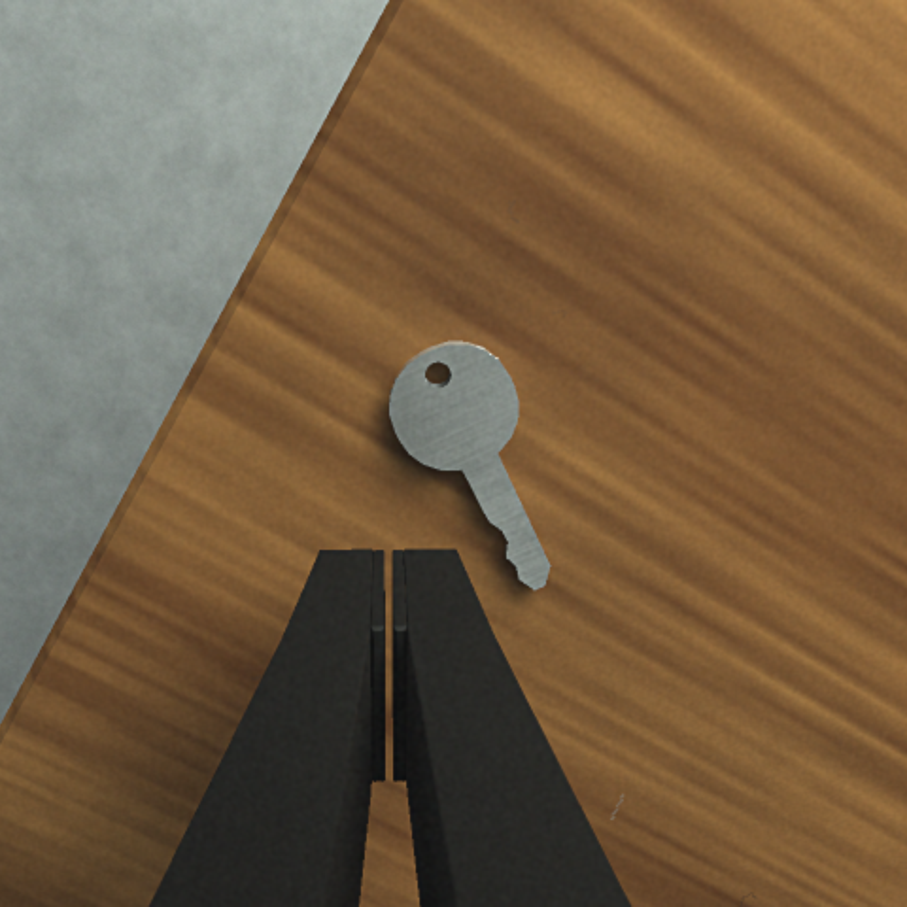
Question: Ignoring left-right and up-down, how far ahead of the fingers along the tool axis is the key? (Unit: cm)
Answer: 1.7 cm

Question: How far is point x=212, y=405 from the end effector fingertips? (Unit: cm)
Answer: 4.3 cm

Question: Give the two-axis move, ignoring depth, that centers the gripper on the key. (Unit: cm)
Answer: 1.3 cm right and 2.1 cm up

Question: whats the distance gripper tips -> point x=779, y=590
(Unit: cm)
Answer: 7.0 cm

